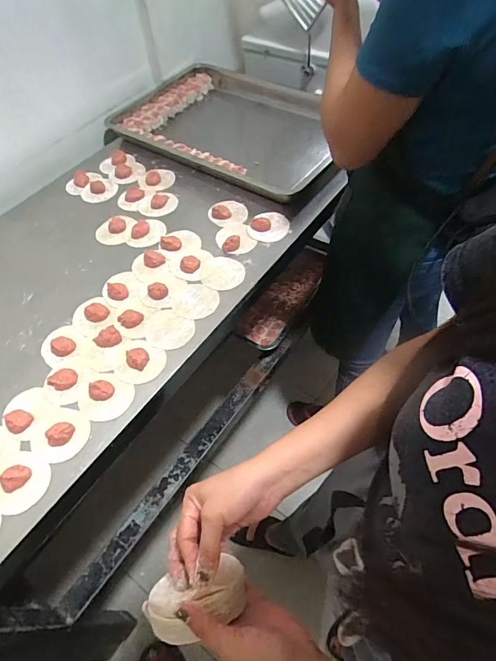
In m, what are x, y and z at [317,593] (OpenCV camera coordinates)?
(0.196, 0.744, 1.140)

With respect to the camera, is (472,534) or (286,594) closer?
(472,534)

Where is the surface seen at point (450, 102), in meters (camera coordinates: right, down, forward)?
(0.239, -0.270, 0.478)

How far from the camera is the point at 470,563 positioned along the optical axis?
18.6 cm

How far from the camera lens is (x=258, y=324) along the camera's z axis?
1.09 metres

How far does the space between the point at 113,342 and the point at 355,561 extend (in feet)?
1.56

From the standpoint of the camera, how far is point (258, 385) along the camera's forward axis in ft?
3.31

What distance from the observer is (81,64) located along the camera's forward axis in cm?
116.1

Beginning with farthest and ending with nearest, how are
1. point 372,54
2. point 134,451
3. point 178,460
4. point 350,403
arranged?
point 134,451 → point 178,460 → point 372,54 → point 350,403

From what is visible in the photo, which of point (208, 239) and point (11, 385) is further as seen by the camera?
point (208, 239)

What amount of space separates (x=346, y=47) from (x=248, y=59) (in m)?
0.74

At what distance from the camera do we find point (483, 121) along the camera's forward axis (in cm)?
49.9

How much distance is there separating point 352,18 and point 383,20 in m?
0.21

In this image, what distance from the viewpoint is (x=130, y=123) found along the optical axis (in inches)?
41.66

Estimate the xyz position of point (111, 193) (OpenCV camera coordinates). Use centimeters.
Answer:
(-31.5, -31.7, 93.5)

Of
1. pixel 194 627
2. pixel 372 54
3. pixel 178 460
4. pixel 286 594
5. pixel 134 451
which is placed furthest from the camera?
pixel 134 451

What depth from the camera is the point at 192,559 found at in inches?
14.05

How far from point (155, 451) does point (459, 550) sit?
127.4 cm

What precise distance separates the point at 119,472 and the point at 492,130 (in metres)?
1.30

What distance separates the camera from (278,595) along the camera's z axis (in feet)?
3.72

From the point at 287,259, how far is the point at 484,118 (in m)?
0.38

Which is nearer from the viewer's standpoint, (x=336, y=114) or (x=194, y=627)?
(x=194, y=627)

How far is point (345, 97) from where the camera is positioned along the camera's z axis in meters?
0.56
